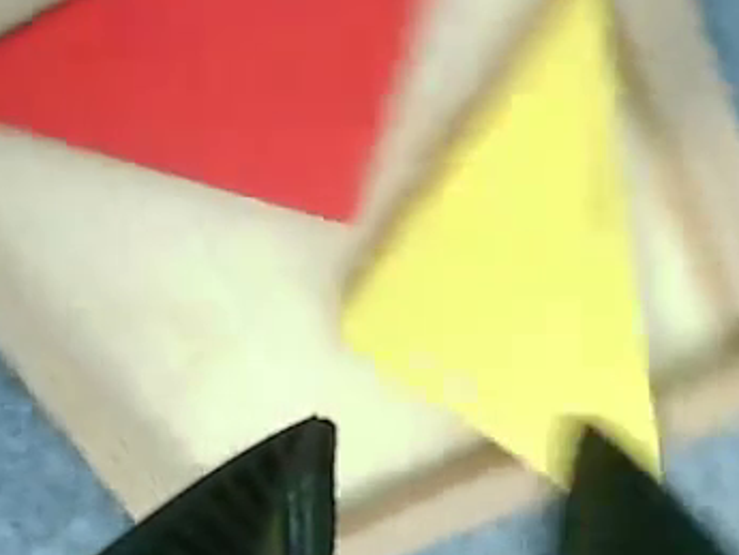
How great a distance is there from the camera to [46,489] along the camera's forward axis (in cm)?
18.5

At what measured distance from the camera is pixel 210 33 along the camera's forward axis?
0.456 ft

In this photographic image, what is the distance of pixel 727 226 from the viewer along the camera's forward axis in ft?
0.50

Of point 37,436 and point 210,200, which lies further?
point 37,436

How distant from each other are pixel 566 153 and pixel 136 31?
6.6cm

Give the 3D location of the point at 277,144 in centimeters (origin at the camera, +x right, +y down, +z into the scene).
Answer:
(-1.4, -2.0, 14.5)

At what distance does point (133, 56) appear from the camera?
0.462 feet

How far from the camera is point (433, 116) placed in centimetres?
15.1

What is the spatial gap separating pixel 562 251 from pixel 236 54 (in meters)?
0.06

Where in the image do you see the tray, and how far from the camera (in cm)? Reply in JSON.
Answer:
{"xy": [665, 33], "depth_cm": 14.0}

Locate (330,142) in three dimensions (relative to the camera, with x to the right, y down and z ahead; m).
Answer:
(-0.006, -0.020, 0.145)

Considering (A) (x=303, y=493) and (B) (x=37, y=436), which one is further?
(B) (x=37, y=436)

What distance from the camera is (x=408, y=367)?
16.3 cm

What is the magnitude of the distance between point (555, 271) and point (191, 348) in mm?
64

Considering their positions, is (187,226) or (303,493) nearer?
(303,493)

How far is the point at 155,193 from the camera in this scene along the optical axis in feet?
0.52

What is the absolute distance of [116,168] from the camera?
0.514 ft

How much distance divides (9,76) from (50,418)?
6.7cm
